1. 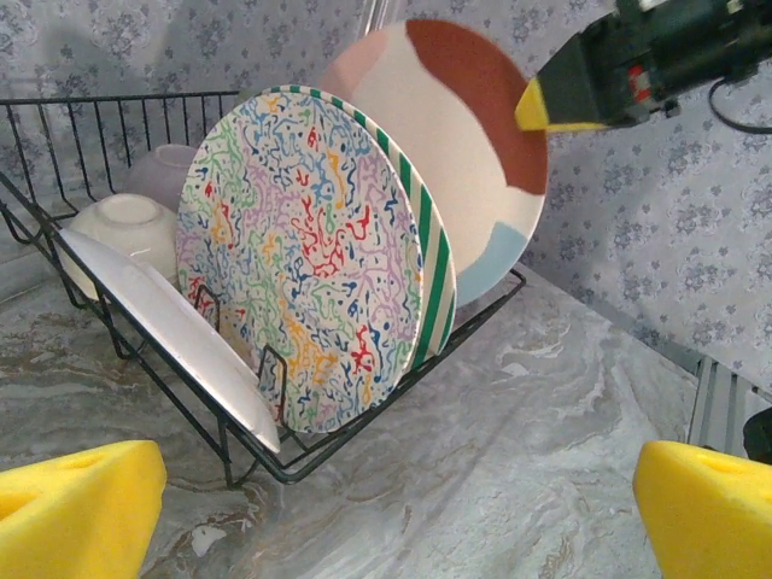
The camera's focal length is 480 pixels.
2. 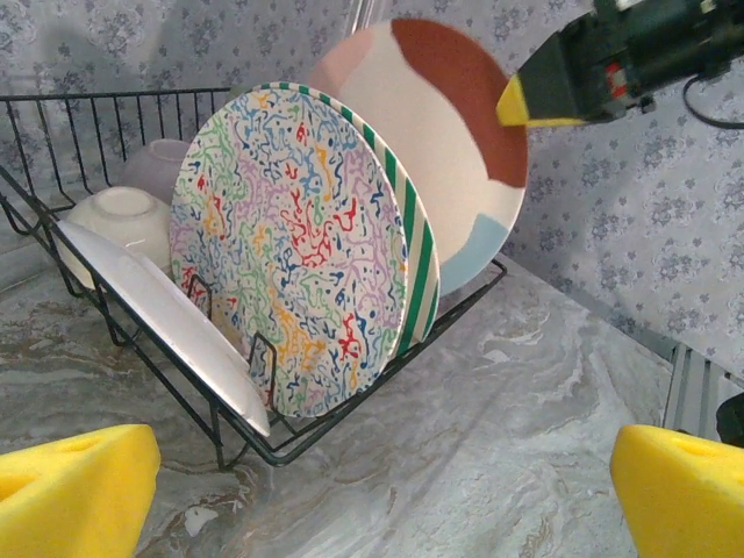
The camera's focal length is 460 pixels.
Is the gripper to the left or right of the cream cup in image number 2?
right
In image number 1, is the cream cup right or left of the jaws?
left
